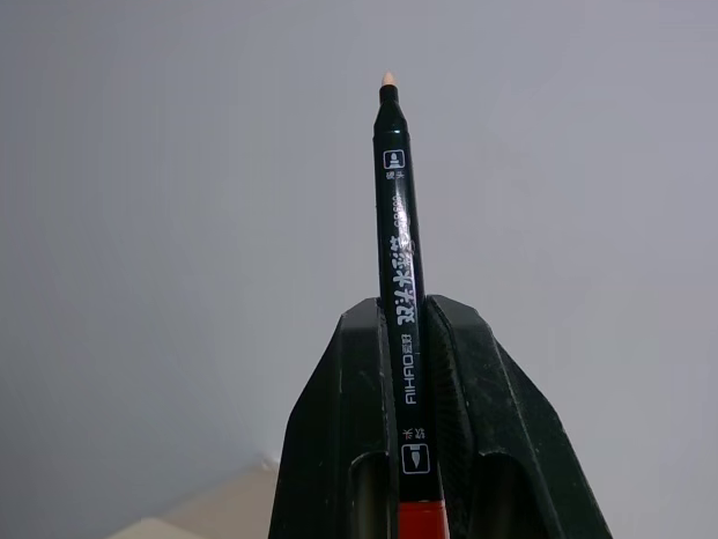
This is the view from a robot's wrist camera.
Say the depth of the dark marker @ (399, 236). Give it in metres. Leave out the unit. 0.099
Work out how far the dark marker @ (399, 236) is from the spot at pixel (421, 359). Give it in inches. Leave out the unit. 1.1
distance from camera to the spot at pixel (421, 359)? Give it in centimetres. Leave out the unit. 8.6
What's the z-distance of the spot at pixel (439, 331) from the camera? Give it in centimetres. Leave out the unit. 8.0
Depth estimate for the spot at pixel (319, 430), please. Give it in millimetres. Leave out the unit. 62
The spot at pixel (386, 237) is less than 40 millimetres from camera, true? no
